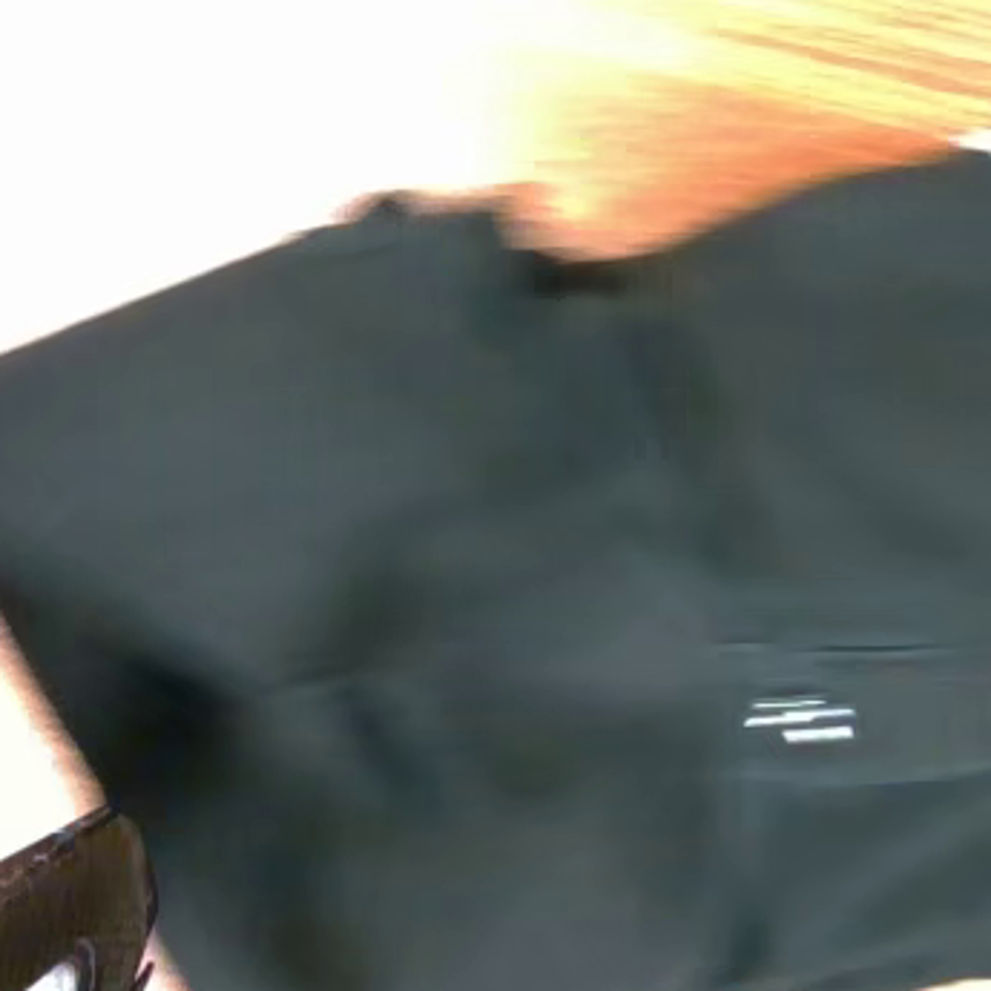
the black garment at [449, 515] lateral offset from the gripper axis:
0.041 metres to the left
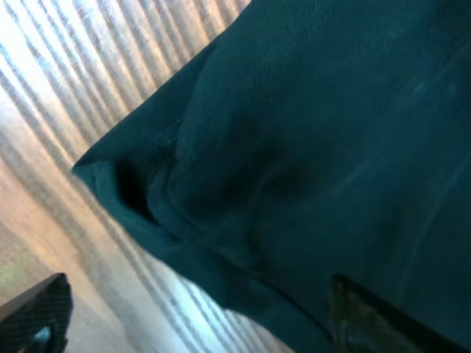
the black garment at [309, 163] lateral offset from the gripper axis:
0.046 metres to the right
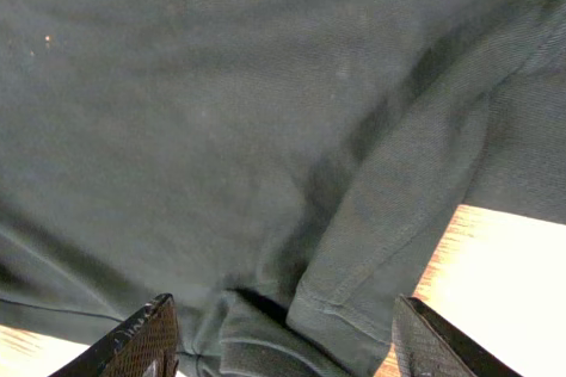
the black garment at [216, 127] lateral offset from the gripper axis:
0.046 metres to the left
